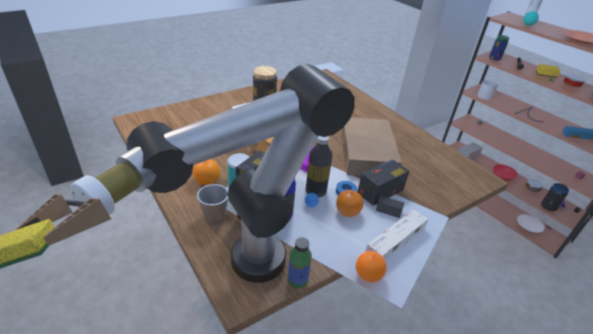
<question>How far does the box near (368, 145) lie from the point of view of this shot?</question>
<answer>About 124.1 cm</answer>
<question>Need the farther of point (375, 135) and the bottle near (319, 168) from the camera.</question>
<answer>Point (375, 135)</answer>
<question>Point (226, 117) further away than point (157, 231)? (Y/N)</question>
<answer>N</answer>
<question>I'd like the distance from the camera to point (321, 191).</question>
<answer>About 110.7 cm</answer>
